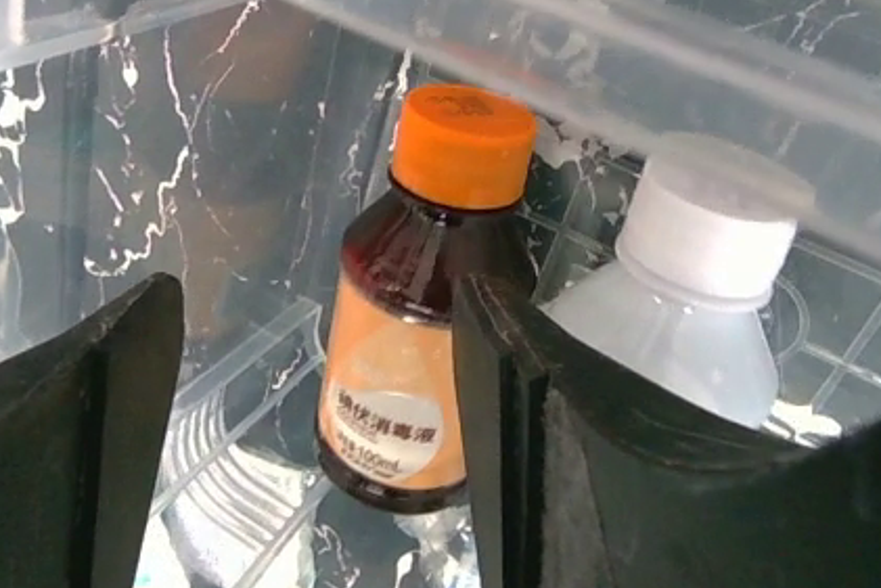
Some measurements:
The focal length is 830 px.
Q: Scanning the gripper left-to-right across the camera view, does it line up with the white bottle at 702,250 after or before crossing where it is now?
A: After
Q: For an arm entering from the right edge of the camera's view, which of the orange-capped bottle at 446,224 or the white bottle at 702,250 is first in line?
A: The white bottle
